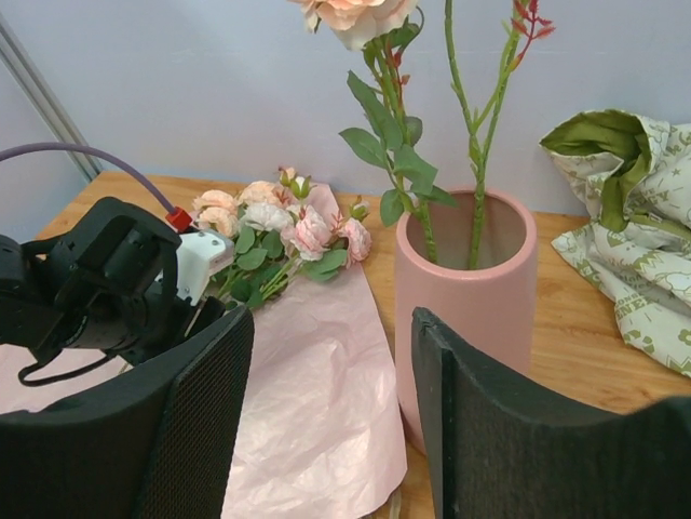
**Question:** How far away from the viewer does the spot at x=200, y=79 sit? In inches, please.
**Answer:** 28.0 in

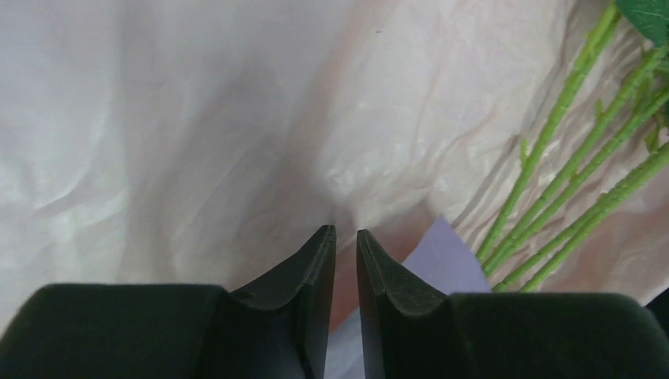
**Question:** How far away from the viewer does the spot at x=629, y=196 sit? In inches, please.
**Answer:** 8.6 in

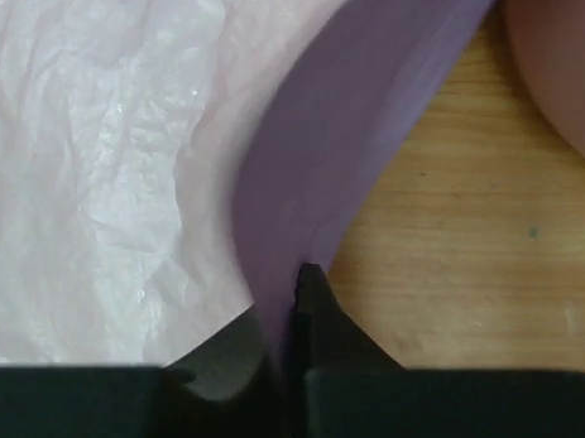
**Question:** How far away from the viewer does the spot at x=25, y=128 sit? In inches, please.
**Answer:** 7.1 in

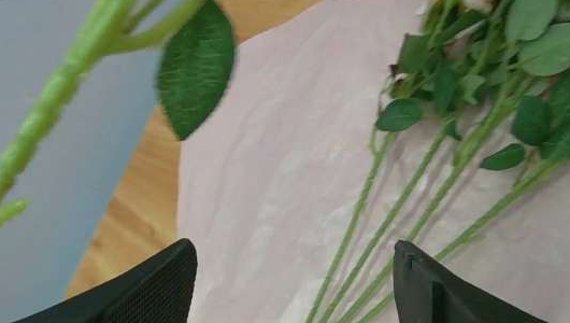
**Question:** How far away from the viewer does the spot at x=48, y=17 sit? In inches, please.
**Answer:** 22.3 in

